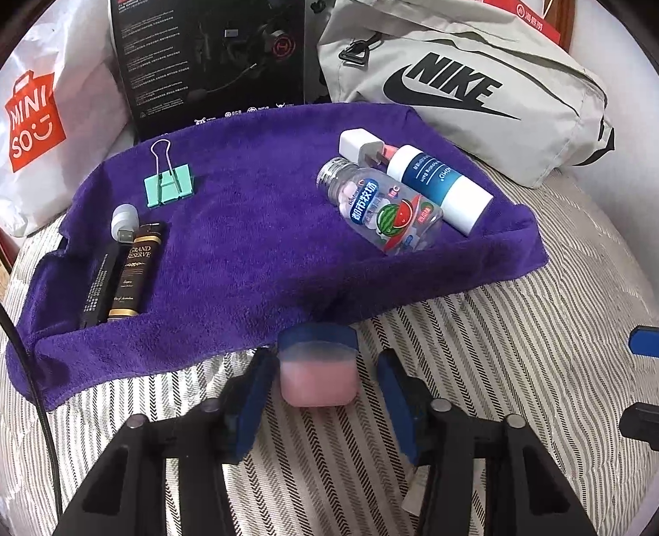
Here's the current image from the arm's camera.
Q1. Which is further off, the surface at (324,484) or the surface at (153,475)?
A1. The surface at (324,484).

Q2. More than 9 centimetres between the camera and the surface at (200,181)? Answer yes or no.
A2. Yes.

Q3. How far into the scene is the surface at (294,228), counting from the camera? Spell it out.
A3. Seventeen centimetres.

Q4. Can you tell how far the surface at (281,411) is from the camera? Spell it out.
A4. Eleven centimetres.

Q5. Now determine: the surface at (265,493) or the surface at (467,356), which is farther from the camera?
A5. The surface at (467,356).

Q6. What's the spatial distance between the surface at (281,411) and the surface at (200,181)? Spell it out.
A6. Nineteen centimetres.

